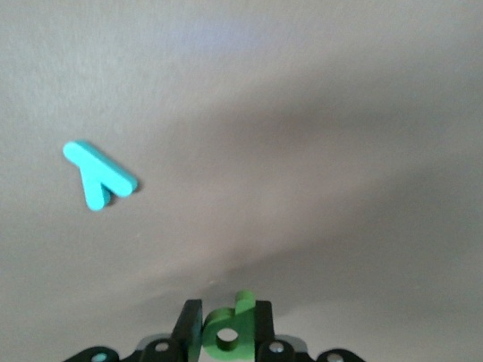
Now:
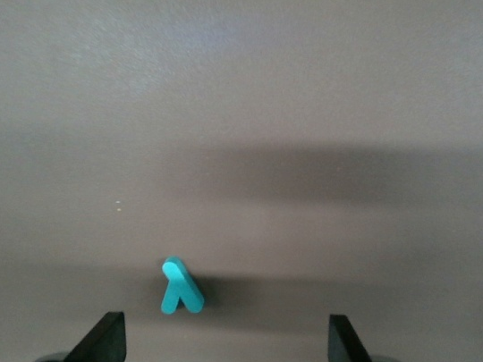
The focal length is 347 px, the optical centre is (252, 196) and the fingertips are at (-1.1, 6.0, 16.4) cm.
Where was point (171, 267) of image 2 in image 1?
[76, 151]
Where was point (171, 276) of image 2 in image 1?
[80, 162]
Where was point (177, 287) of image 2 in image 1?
[93, 173]
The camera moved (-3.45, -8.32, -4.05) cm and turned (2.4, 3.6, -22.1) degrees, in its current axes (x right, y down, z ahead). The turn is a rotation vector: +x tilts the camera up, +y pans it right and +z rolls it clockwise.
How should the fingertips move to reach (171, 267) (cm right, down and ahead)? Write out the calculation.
Match in image 1: (76, 151)
Lens distortion: small
Without the rotation = (76, 151) rotated by (-2.4, -3.6, 22.1) degrees = (78, 96)
Disparity in y = 96 - 267 = -171 px
Pixels from centre = 96 - 196 = -100 px
Depth = (focal length * move down - pixels from centre * move ahead) / disparity = (347 * (-8.32) - (-100) * (-4.05)) / (-171) = (-2887.04 - 405) / (-171) = -3292.04 / (-171) = 19.3 cm
Right of the camera = (x - centre x) * depth / focal length = (171 - 252) * 19.3 / 347 = -4.5 cm
Down from the camera = (y - centre y) * depth / focal length = (267 - 196) * 19.3 / 347 = 3.9 cm
From the fingertips = (right, down, depth) - fingertips = (-4.5, 3.9, 19.3) - (-1.1, 6.0, 16.4) = (-3.4, -2.1, 2.9) cm
Would the fingertips close on that exact spot? no
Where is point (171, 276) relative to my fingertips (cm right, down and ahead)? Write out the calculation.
Match in image 1: (80, 162)
Lens distortion: small
Without the rotation = (80, 162) rotated by (-2.4, -3.6, 22.1) degrees = (77, 108)
Disparity in y = 108 - 276 = -168 px
Pixels from centre = 108 - 196 = -88 px
Depth = (focal length * move down - pixels from centre * move ahead) / disparity = (347 * (-8.32) - (-88) * (-4.05)) / (-168) = (-2887.04 - 356.4) / (-168) = -3243.44 / (-168) = 19.3 cm
Right of the camera = (x - centre x) * depth / focal length = (171 - 252) * 19.3 / 347 = -4.5 cm
Down from the camera = (y - centre y) * depth / focal length = (276 - 196) * 19.3 / 347 = 4.4 cm
From the fingertips = (right, down, depth) - fingertips = (-4.5, 4.4, 19.3) - (-1.1, 6.0, 16.4) = (-3.4, -1.6, 2.9) cm
Would the fingertips close on that exact spot? no
